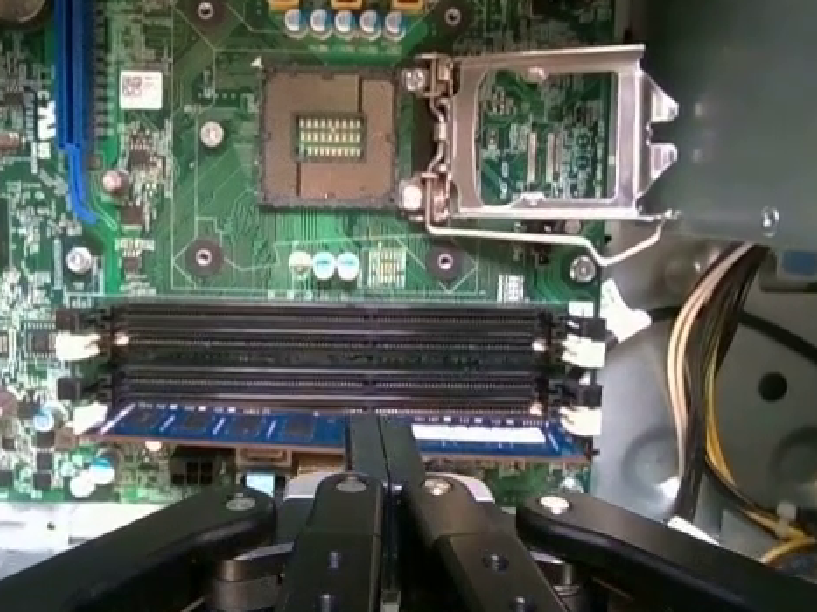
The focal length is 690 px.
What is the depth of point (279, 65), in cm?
21.0
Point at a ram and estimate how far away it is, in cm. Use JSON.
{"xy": [258, 427], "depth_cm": 20.1}
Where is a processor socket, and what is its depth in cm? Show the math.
Location: (328, 135)
Endpoints: (328, 72), (328, 207)
Span in pixels = 207 - 72 = 135 px
Actual span ≈ 4.1 cm
Distance = focal length * actual span / span in pixels = 690 * 4.1 / 135 = 21.0 cm
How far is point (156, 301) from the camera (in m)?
0.212
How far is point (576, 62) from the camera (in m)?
0.194
